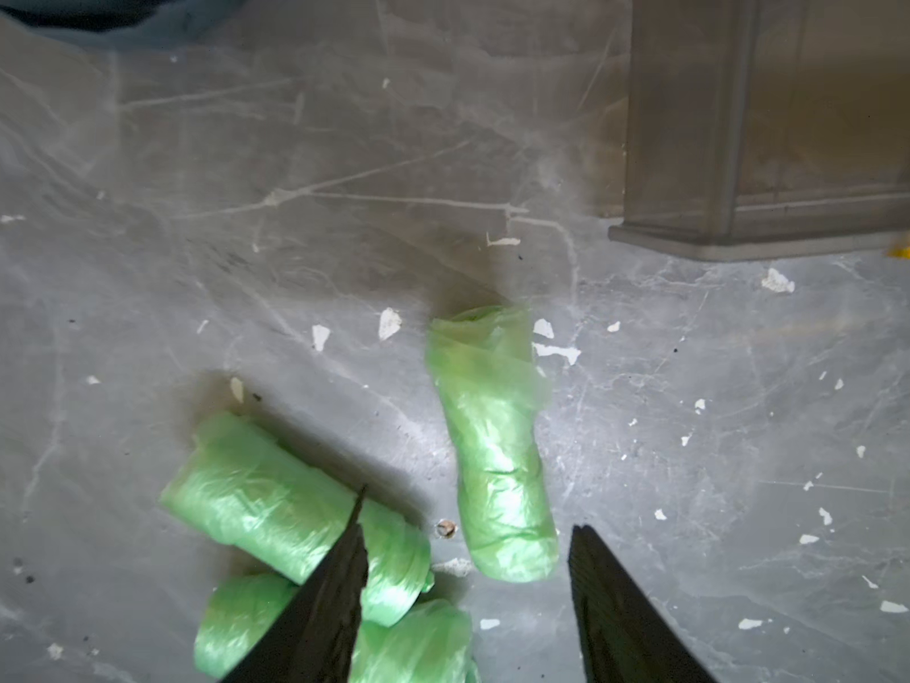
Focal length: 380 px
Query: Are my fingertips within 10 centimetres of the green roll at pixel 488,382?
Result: yes
